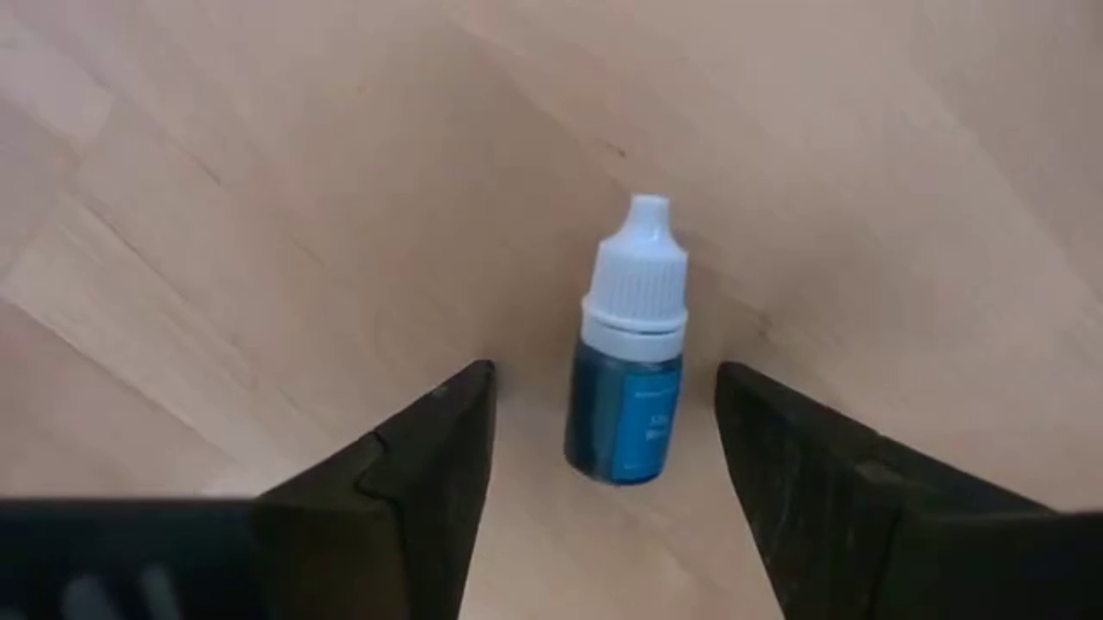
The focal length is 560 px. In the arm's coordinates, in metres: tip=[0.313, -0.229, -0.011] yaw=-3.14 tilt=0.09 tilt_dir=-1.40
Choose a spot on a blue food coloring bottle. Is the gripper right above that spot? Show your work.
Blue food coloring bottle: at (626, 379)
Spot straight below the gripper: (603, 400)
Offset right in the picture ~ 0.002 m
Offset up in the picture ~ 0.012 m
Picture right, in the arm's axes = (cos(yaw), sin(yaw)) = (cos(-3.14), sin(-3.14)) = (-1.000, -0.002)
Picture up, in the arm's axes = (-sin(yaw), cos(yaw)) = (0.002, -1.000)
Move = offset right * picture right + offset up * picture up = 0.002 * (-1.000, -0.002) + 0.012 * (0.002, -1.000) = (-0.002, -0.012) m
Target = tip + move = (0.313, -0.229) + (-0.002, -0.012) = (0.311, -0.241) m
Distance to move = sqrt((-0.002)**2 + (-0.012)**2) = 0.012 m
Lined up (within 0.02 m)? 0.012 < 0.02, so yes
